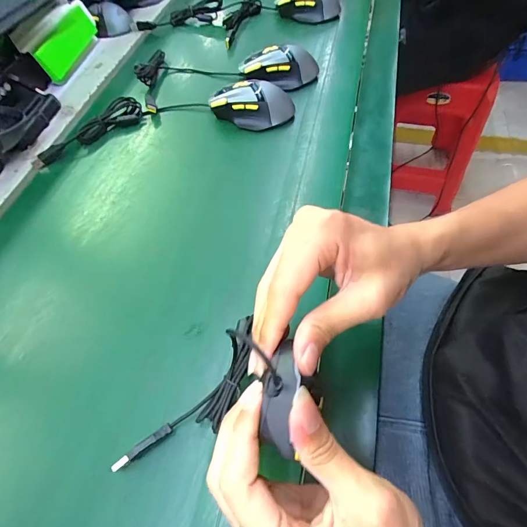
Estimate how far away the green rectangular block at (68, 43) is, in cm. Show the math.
Edge pixels: (90, 13), (45, 72)
Physical span: about 12.2 cm
Span in pixels = sqrt((90 - 45)^2 + (72 - 13)^2) = 74 px
Focal length: about 340 px
Depth = focal length * physical span / span in pixels = 340 * 12.2 / 74 = 56.1 cm
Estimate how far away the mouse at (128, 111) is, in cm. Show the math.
Edge pixels: (37, 155), (295, 113)
Physical span: about 36.2 cm
Span in pixels = sqrt((295 - 37)^2 + (155 - 113)^2) = 261 px
Depth = focal length * physical span / span in pixels = 340 * 36.2 / 261 = 47.2 cm
